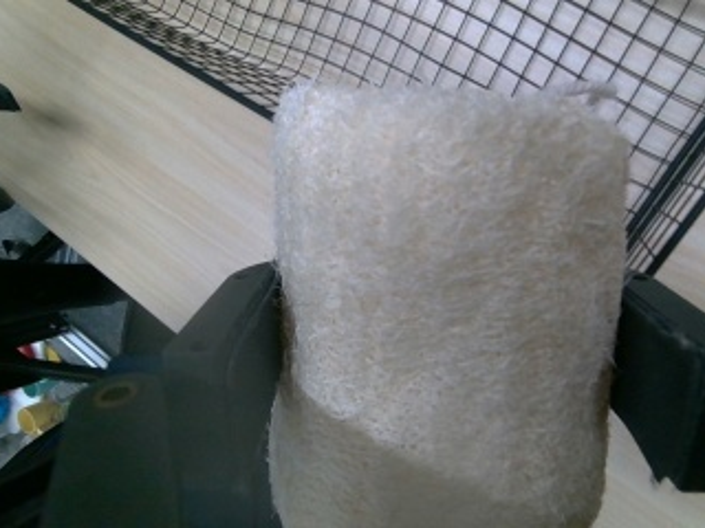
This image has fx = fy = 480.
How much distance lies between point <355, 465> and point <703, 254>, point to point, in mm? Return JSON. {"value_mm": 205}
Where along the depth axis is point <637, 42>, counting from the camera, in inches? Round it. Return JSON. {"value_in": 8}
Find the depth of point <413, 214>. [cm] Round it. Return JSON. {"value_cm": 7}
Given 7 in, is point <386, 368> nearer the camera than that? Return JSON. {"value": true}
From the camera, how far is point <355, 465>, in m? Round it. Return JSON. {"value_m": 0.08}
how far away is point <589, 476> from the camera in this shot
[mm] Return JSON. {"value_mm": 78}
